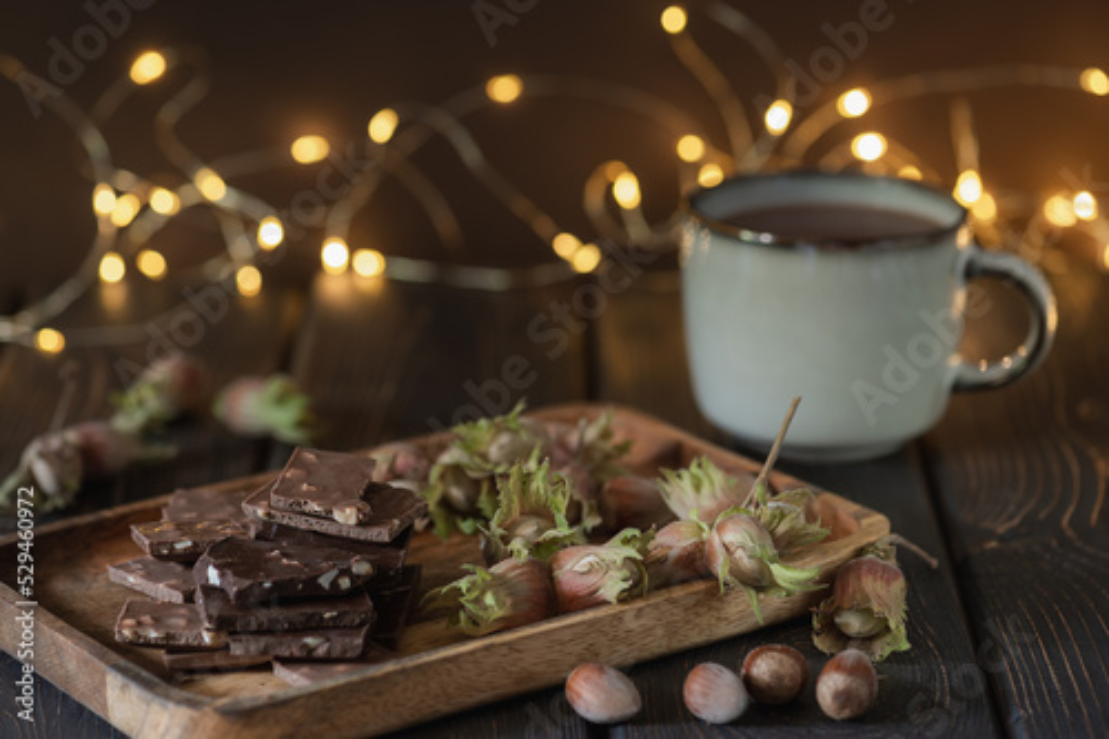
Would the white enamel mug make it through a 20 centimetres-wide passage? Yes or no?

Yes.

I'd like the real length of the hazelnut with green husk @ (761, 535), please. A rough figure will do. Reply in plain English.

Somewhere around 6 centimetres.

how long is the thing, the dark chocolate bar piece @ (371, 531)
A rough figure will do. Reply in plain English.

5 centimetres.

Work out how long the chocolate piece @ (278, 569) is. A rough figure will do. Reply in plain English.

I'd say 5 centimetres.

